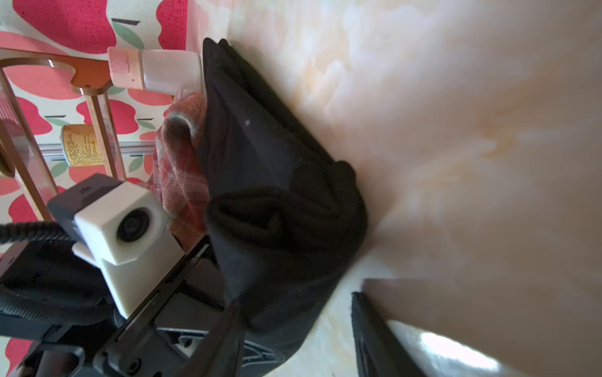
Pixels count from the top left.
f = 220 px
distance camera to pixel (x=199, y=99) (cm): 28
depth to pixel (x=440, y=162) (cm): 6
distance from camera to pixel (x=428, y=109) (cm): 7
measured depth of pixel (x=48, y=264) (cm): 14
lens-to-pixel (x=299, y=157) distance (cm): 10
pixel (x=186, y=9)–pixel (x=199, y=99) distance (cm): 27
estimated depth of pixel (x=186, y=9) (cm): 42
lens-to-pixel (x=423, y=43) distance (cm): 6
